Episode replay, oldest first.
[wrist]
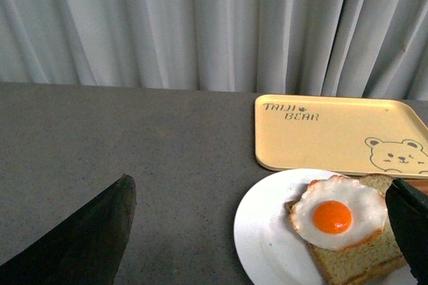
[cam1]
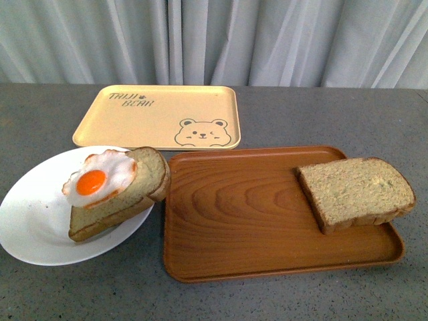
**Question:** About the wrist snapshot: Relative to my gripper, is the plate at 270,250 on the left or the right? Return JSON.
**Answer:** {"estimate": "right"}

